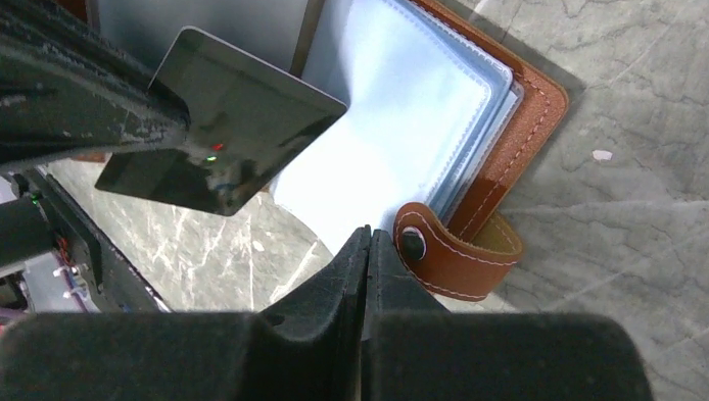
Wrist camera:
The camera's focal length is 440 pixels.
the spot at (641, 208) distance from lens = 10 cm
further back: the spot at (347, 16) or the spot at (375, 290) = the spot at (347, 16)
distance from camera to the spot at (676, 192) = 10 cm
